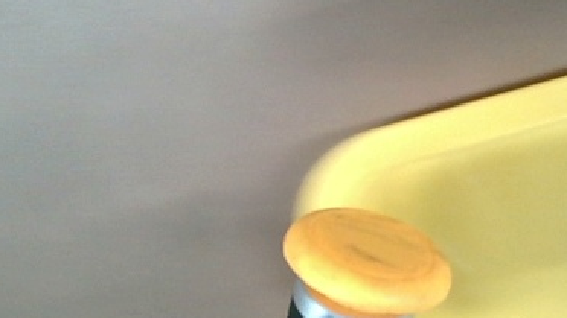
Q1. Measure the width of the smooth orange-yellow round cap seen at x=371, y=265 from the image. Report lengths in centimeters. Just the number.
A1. 3.6

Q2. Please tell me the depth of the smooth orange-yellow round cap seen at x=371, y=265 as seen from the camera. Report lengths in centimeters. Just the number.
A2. 12.6

